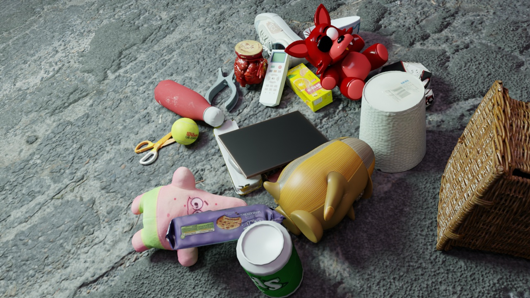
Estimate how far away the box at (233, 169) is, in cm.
85.9
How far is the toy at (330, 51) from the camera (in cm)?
86.1
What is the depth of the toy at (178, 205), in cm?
75.1
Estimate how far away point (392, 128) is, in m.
0.661
